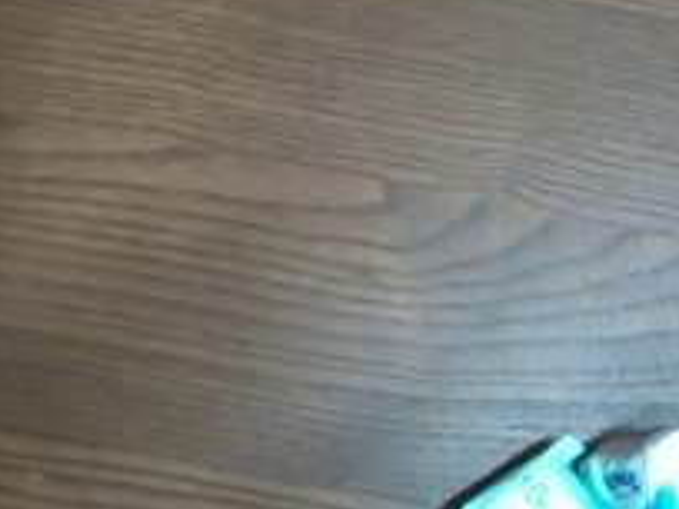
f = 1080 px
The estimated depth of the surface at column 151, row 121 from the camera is 0.433 m.
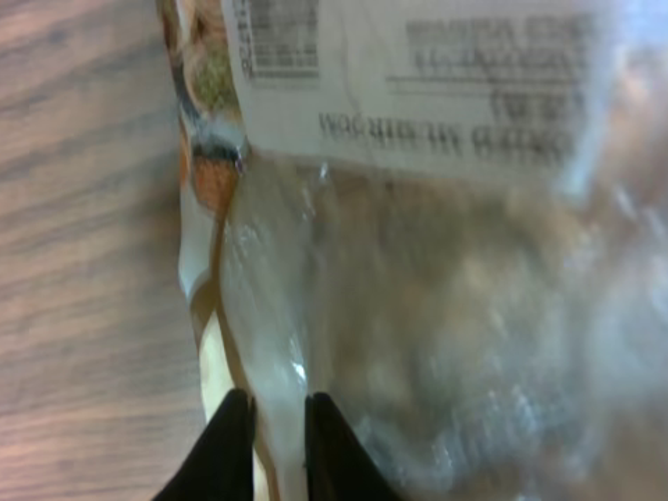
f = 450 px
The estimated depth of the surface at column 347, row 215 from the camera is 0.122 m.
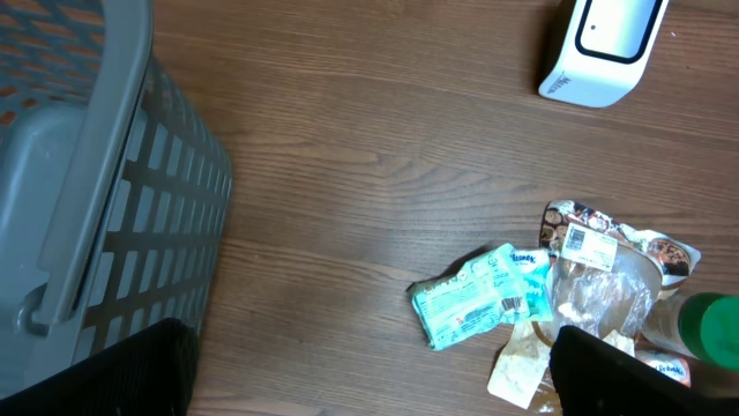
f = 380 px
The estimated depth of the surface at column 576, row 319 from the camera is 0.392 m.
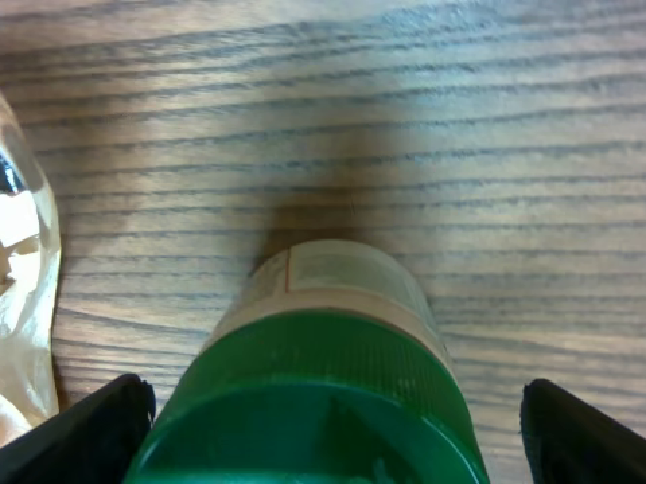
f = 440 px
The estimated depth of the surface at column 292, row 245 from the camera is 0.149 m.
